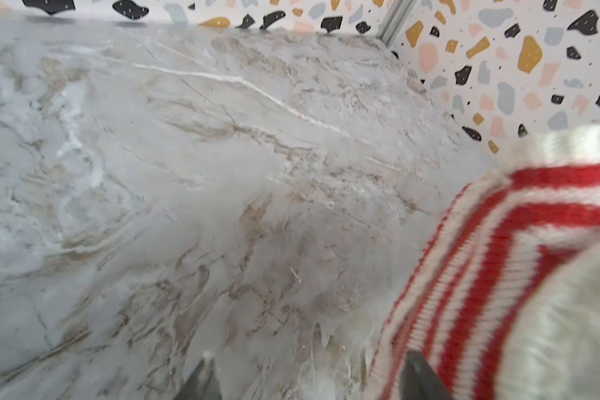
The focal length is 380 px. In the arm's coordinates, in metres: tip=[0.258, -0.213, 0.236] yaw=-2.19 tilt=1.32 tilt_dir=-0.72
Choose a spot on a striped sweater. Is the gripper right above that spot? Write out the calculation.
Striped sweater: pixel (494, 253)
Going straight down, the gripper lands: below the image
Gap right in the image ≈ 0.060 m
Gap up in the image ≈ 0.039 m
Image right, in the arm's axes = (cos(yaw), sin(yaw)) = (cos(-2.19), sin(-2.19)) = (-0.580, -0.814)
Image up, in the arm's axes = (-sin(yaw), cos(yaw)) = (0.814, -0.580)
Move = gap right × image right + gap up × image up = 0.060 × (-0.580, -0.814) + 0.039 × (0.814, -0.580) = (-0.003, -0.071) m
Target = tip + move = (0.258, -0.213) + (-0.003, -0.071) = (0.255, -0.284) m
Length of the move = √((-0.003)² + (-0.071)²) = 0.071 m
Lined up (within 0.02 m)? 0.071 ≥ 0.02, so no
